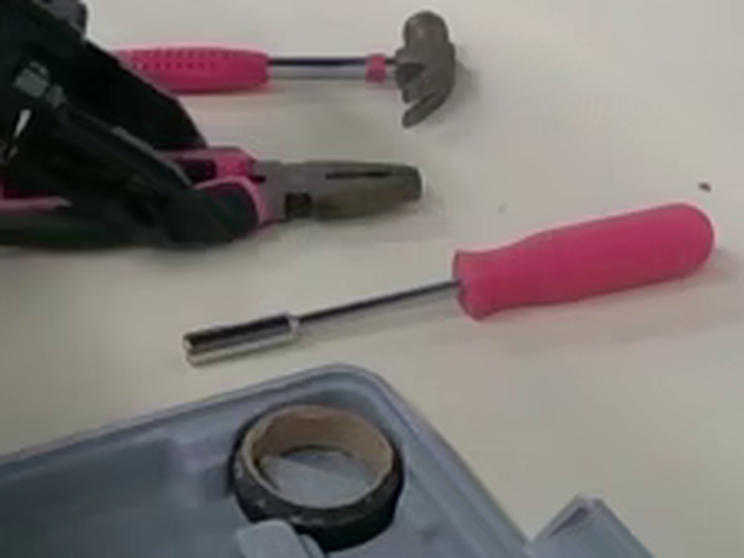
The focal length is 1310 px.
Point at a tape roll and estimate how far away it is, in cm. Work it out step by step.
Location: (343, 526)
Endpoints: (241, 440), (398, 504)
Size in pixels = √((398 - 241)² + (504 - 440)²) = 170 px
True size ≈ 4.3 cm
Depth = focal length · true size / size in pixels = 1310 · 4.3 / 170 = 33.1 cm
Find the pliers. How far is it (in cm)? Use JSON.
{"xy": [254, 194], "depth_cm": 43.2}
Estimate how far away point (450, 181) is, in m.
0.481
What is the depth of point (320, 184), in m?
0.443
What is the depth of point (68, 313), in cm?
41.1
